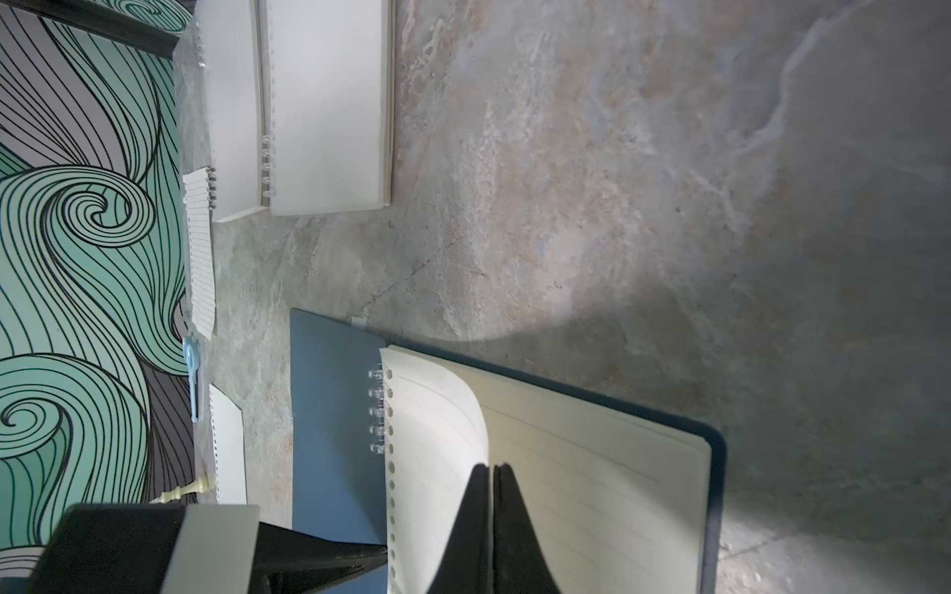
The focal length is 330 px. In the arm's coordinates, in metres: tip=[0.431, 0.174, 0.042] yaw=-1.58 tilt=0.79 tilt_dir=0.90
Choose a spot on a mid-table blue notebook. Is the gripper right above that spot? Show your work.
Mid-table blue notebook: at (401, 415)
Going straight down, the gripper lands at: (541, 443)
Error right in the image ≈ -0.079 m
Error up in the image ≈ -0.008 m, ignoring height (the point only appears above the landing spot because of the viewpoint)
Image right, in the arm's axes = (cos(yaw), sin(yaw)) = (cos(-1.58), sin(-1.58)) = (-0.009, -1.000)
Image up, in the arm's axes = (-sin(yaw), cos(yaw)) = (1.000, -0.009)
Move = error right * image right + error up * image up = -0.079 * (-0.009, -1.000) + (-0.008) * (1.000, -0.009) = (-0.007, 0.079) m
Goal = tip + move = (0.431, 0.174) + (-0.007, 0.079) = (0.424, 0.253) m
Distance to move = sqrt((-0.007)^2 + 0.079^2) = 0.079 m
Lined up (within 0.02 m)? 0.079 >= 0.02, so no
